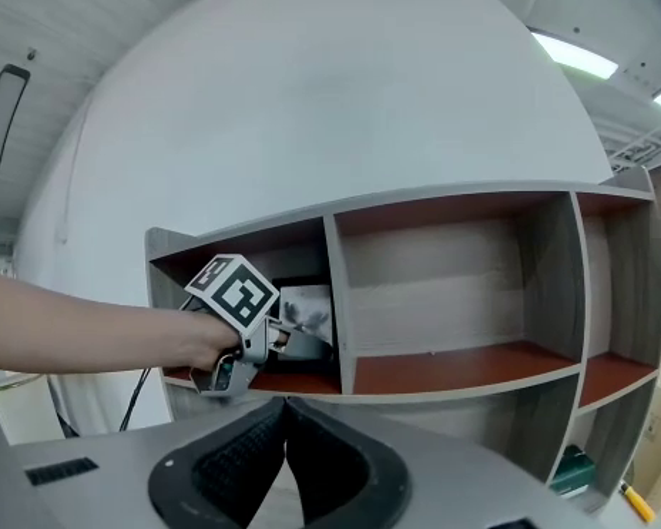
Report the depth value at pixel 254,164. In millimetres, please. 414 mm
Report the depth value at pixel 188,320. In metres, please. 0.180 m
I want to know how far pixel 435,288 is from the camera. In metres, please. 0.336 m
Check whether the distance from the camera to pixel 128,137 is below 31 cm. Nope
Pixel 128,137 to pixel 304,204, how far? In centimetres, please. 76.6 cm
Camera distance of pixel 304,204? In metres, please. 0.388 m
